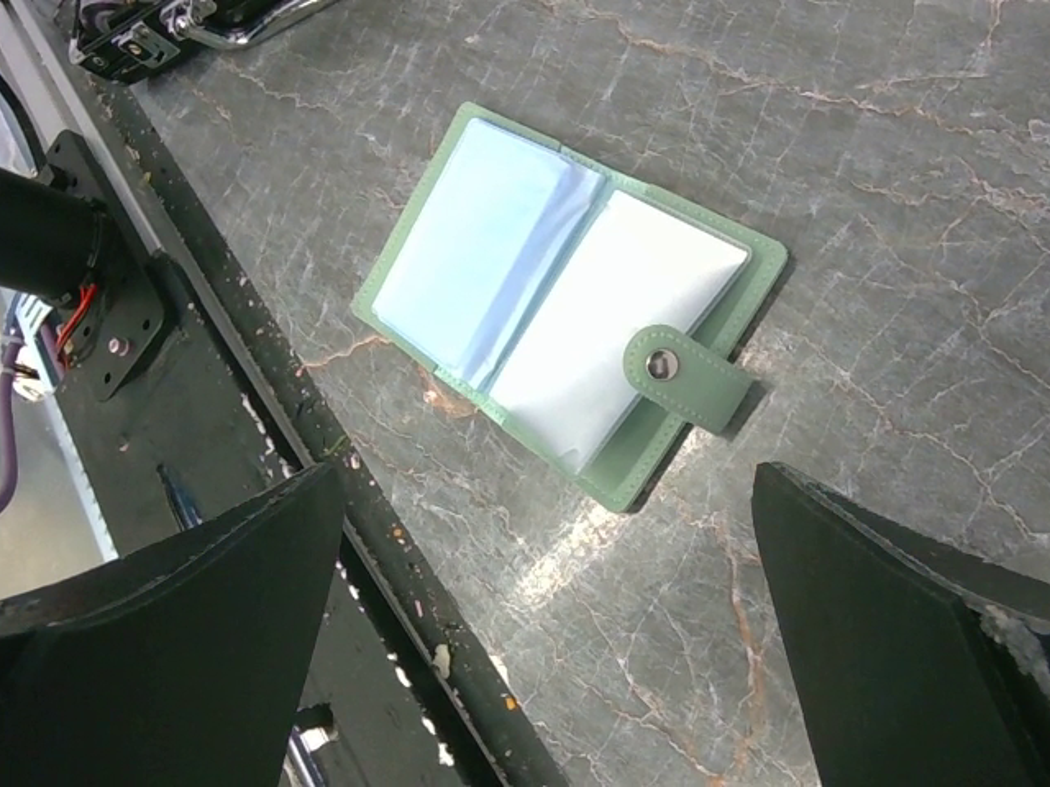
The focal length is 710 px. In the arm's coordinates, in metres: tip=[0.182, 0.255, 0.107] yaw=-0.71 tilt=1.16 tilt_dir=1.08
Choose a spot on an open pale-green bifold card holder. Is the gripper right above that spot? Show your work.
Open pale-green bifold card holder: pixel (566, 294)
Spot straight below the gripper: (686, 506)
Gap right in the picture ≈ -0.037 m
Gap up in the picture ≈ 0.077 m
Picture right, in the arm's axes = (cos(yaw), sin(yaw)) = (cos(-0.71), sin(-0.71)) = (0.758, -0.652)
Picture up, in the arm's axes = (-sin(yaw), cos(yaw)) = (0.652, 0.758)
Move = gap right · picture right + gap up · picture up = -0.037 · (0.758, -0.652) + 0.077 · (0.652, 0.758) = (0.022, 0.082) m
Target = tip + move = (0.182, 0.255) + (0.022, 0.082) = (0.204, 0.337) m
Distance to move = √(0.022² + 0.082²) = 0.085 m
Lined up (within 0.02 m)? 0.085 ≥ 0.02, so no
